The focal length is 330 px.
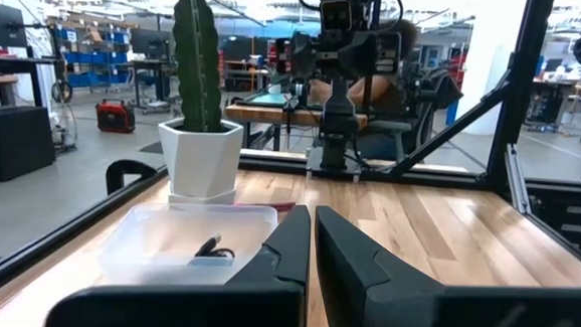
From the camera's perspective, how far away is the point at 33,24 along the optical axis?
360.6cm

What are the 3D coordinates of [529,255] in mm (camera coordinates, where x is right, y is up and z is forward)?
(358, -137, 482)

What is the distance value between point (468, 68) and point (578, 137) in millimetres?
1928

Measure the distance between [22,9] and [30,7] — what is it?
23.1 centimetres

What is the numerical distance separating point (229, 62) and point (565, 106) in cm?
510.7

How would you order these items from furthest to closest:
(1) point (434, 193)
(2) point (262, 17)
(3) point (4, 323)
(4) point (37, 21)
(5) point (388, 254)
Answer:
(2) point (262, 17) > (4) point (37, 21) > (1) point (434, 193) > (3) point (4, 323) > (5) point (388, 254)

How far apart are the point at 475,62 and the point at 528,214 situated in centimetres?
455.2

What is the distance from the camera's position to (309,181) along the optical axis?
743 mm

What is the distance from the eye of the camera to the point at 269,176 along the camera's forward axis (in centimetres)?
76.1

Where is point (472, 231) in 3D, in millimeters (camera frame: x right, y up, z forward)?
(307, -115, 544)

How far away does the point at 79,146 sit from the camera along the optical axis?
378.8 centimetres

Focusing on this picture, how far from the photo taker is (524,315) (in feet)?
0.117

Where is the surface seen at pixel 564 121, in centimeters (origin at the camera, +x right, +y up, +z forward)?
(419.0, 64.5, 493.5)

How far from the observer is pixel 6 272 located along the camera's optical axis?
37.3 centimetres

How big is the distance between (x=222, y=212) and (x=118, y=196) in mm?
195

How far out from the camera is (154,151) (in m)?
3.700

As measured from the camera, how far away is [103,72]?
16.766 ft

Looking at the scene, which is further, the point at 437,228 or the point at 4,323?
the point at 437,228

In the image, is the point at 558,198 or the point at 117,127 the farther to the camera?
the point at 117,127

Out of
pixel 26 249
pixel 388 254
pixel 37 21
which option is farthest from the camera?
pixel 37 21

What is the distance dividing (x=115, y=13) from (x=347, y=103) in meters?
5.540

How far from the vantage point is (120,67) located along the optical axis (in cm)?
525.4

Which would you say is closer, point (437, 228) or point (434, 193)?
point (437, 228)
